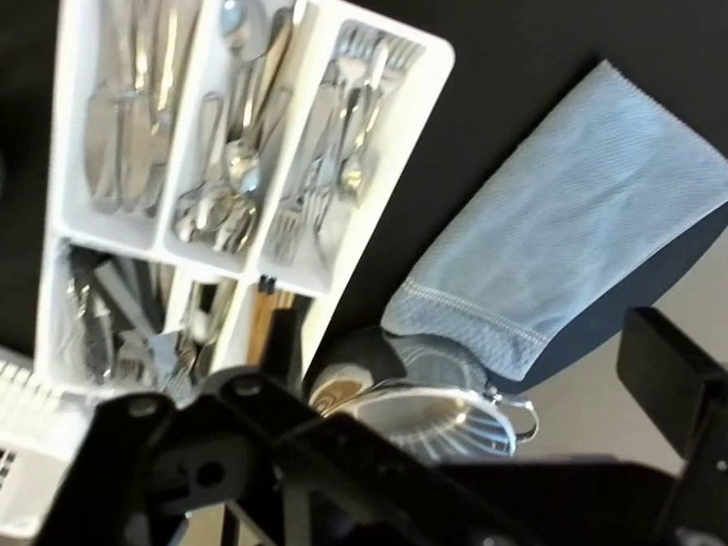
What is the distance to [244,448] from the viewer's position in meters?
0.113

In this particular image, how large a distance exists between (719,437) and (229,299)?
570mm

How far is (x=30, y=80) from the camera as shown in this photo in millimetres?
500

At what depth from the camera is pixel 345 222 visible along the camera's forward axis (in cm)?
59.1

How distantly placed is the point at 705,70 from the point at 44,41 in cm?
56.7

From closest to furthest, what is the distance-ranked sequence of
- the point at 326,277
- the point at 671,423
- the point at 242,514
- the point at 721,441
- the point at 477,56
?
the point at 721,441
the point at 242,514
the point at 671,423
the point at 477,56
the point at 326,277

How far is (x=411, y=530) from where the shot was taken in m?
0.073

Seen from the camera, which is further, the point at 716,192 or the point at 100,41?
the point at 716,192

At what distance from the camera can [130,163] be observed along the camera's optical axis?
539 millimetres

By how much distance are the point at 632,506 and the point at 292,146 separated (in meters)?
0.463

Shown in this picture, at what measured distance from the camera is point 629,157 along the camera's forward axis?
565 mm

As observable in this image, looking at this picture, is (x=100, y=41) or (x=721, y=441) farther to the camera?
(x=100, y=41)

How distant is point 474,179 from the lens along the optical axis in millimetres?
591

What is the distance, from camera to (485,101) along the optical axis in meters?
0.539

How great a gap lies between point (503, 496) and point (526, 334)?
62.6 centimetres

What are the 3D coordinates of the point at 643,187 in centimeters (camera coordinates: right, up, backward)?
(27.5, 8.5, -58.9)

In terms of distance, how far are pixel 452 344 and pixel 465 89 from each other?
29.0 centimetres

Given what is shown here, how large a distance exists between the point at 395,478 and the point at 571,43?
512 mm

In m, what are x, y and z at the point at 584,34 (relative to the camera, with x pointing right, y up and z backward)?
(0.186, 0.203, -0.505)

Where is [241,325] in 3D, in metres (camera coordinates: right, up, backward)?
(-0.132, -0.057, -0.631)

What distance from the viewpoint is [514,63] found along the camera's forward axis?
518 millimetres

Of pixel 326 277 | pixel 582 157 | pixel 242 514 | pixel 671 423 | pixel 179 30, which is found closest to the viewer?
pixel 242 514

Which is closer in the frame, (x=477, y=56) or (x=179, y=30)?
(x=179, y=30)
